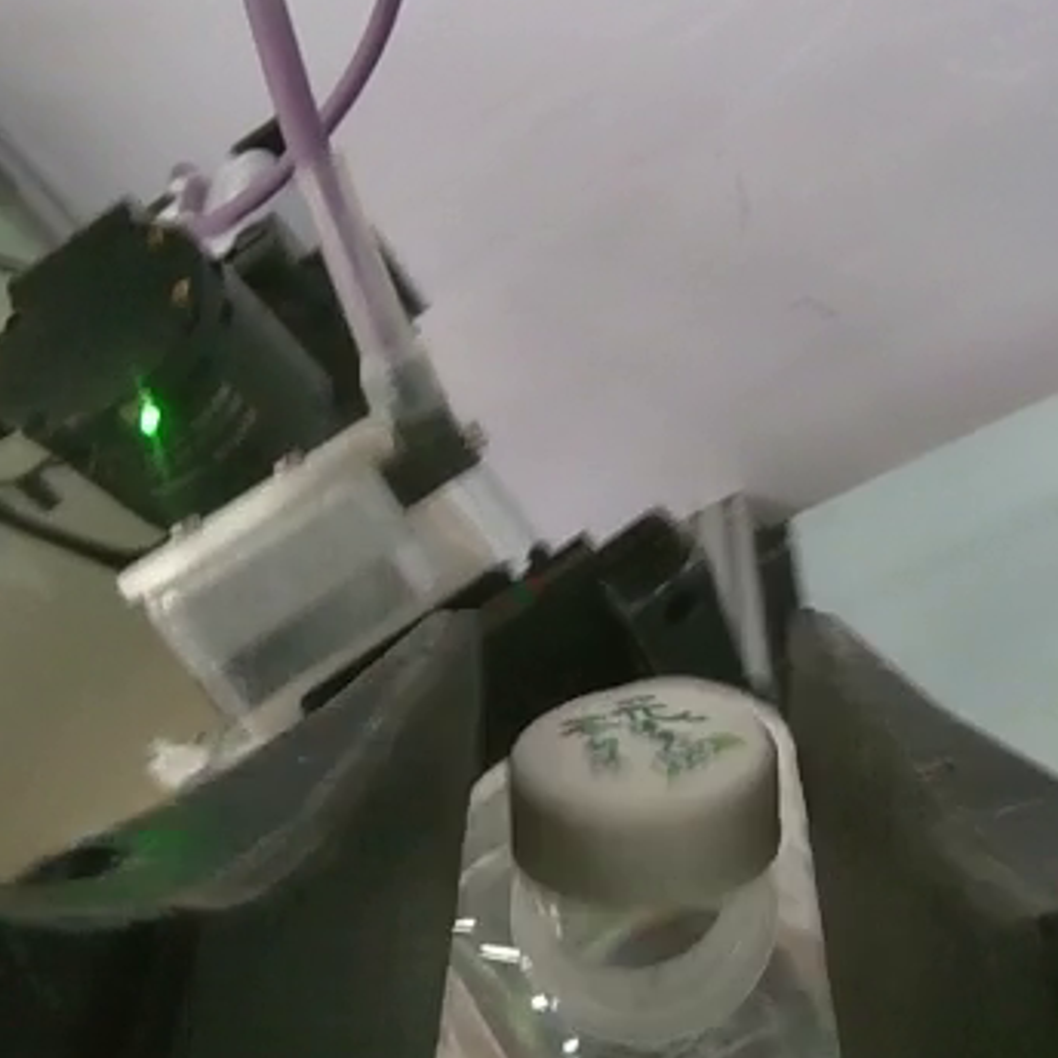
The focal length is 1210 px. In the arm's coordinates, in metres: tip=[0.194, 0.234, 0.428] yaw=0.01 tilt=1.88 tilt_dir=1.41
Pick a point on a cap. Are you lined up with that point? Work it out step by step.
Cap: pixel (647, 779)
Where the gripper would land, going straight down: below the image
Offset right in the image ≈ -0.004 m
Offset up in the image ≈ -0.015 m, ignoring height (the point only appears above the landing spot because of the viewpoint)
Image right, in the arm's axes = (cos(yaw), sin(yaw)) = (cos(0.01), sin(0.01)) = (1.000, 0.010)
Image up, in the arm's axes = (-sin(yaw), cos(yaw)) = (-0.010, 1.000)
Move = offset right × image right + offset up × image up = -0.004 × (1.000, 0.010) + (-0.015) × (-0.010, 1.000) = (-0.004, -0.015) m
New position = tip + move = (0.194, 0.234) + (-0.004, -0.015) = (0.190, 0.219) m
Length of the move = √((-0.004)² + (-0.015)²) = 0.016 m
Lined up (within 0.02 m)? 0.016 < 0.02, so yes
